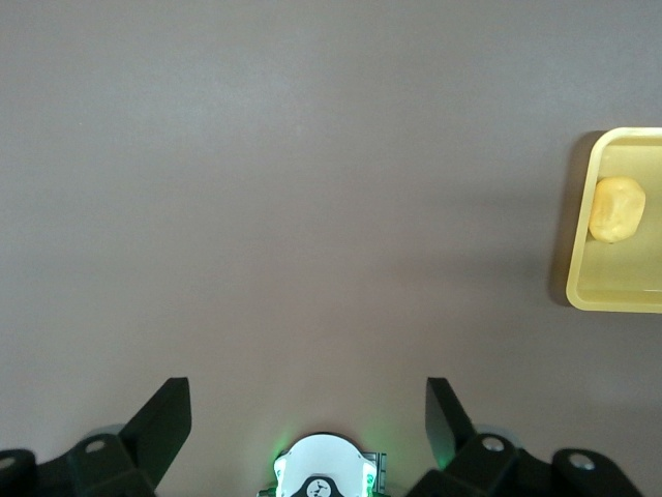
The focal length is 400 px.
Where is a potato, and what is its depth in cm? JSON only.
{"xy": [619, 199], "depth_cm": 52.6}
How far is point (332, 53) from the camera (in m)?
0.549
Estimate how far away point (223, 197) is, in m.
0.615
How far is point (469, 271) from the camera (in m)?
0.612
